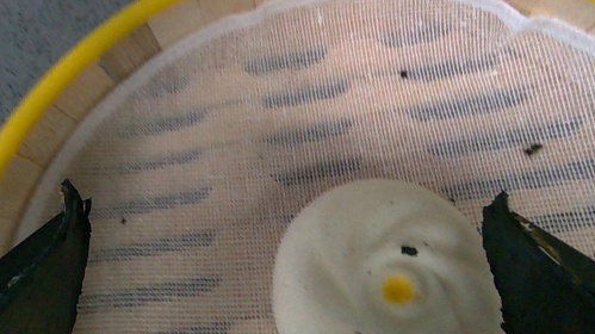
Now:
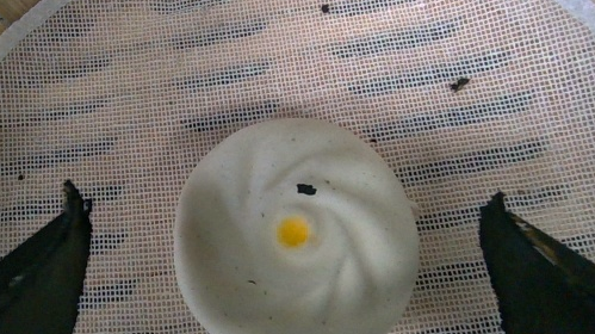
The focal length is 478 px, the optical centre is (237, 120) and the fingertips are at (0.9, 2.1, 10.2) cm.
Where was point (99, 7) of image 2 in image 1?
[195, 67]
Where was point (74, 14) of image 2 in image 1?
[173, 74]
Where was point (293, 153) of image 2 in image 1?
[393, 215]
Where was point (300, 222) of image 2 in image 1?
[405, 281]
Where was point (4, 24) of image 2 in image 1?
[115, 82]
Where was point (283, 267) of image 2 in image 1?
[389, 321]
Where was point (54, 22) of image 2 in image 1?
[156, 80]
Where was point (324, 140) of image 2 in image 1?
[418, 203]
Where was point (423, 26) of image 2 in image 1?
[497, 94]
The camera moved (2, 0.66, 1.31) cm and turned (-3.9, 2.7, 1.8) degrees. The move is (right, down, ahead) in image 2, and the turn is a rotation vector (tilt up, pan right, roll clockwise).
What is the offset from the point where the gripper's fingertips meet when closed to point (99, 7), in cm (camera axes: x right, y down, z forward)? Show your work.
Match in image 1: (195, 67)
Lens distortion: small
Without the rotation = (195, 67) rotated by (3.9, -2.7, -1.8) degrees = (169, 35)
Parallax in x = 169 - 99 = 70 px
Pixels from centre = 169 - 237 = -68 px
Depth = (focal length · move right - pixels from centre · move ahead) / parallax = (478 · 2 - (-68) · 1.31) / 70 = (956 - (-89.08)) / 70 = 1045.08 / 70 = 14.9 cm
Right of the camera = (x - centre x) · depth / focal length = (99 - 237) · 14.9 / 478 = -4.3 cm
Down from the camera = (y - centre y) · depth / focal length = (7 - 120) · 14.9 / 478 = -3.5 cm
From the fingertips = (right, down, depth) - fingertips = (-4.3, -3.5, 14.9) - (0.9, 2.1, 10.2) = (-5.2, -5.6, 4.7) cm
Between the fingers? no
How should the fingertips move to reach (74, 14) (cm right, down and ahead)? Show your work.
Match in image 1: (173, 74)
Lens distortion: small
Without the rotation = (173, 74) rotated by (3.9, -2.7, -1.8) degrees = (147, 43)
Parallax in x = 147 - 74 = 73 px
Pixels from centre = 147 - 237 = -90 px
Depth = (focal length · move right - pixels from centre · move ahead) / parallax = (478 · 2 - (-90) · 1.31) / 73 = (956 - (-117.9)) / 73 = 1073.9 / 73 = 14.7 cm
Right of the camera = (x - centre x) · depth / focal length = (74 - 237) · 14.7 / 478 = -5.0 cm
Down from the camera = (y - centre y) · depth / focal length = (14 - 120) · 14.7 / 478 = -3.3 cm
From the fingertips = (right, down, depth) - fingertips = (-5.0, -3.3, 14.7) - (0.9, 2.1, 10.2) = (-5.9, -5.4, 4.5) cm
Between the fingers? no
